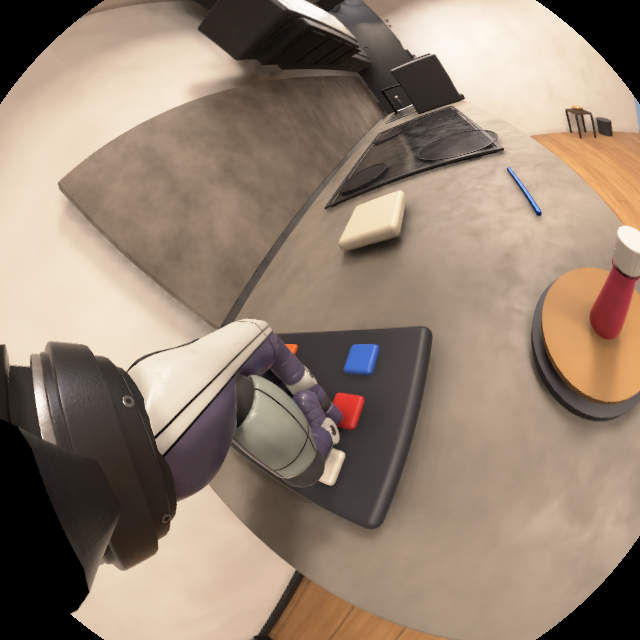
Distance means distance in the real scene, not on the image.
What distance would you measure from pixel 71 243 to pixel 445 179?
0.834m

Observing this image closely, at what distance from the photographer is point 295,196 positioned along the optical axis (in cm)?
79.0

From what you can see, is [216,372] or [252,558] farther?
[252,558]

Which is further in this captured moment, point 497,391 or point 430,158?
point 430,158

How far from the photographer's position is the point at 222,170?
0.566 meters

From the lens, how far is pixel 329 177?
3.503 ft

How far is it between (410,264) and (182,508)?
0.832m

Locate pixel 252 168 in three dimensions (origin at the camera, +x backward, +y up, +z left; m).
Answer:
(-0.648, 0.512, 0.228)

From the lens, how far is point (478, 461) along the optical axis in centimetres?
10.8

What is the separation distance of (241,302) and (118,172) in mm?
535

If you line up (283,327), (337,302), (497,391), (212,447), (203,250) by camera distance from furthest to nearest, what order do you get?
1. (203,250)
2. (283,327)
3. (337,302)
4. (497,391)
5. (212,447)

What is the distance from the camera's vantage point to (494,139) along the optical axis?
0.287m

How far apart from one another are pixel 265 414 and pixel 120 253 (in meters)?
0.622

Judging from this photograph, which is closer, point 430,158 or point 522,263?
point 522,263

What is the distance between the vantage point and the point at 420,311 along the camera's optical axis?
8.46 inches

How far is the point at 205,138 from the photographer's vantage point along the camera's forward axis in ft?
1.677

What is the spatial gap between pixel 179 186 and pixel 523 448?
77.2 cm

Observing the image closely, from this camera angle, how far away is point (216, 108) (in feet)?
1.712

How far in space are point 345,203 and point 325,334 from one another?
425 mm

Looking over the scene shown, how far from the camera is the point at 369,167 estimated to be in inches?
23.27

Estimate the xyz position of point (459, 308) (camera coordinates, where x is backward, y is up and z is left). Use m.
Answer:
(-0.187, 0.011, -0.128)

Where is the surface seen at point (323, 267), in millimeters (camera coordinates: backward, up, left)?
(-389, 89, -6)

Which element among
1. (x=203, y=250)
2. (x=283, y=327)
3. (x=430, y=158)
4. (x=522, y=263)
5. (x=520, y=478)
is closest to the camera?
(x=520, y=478)
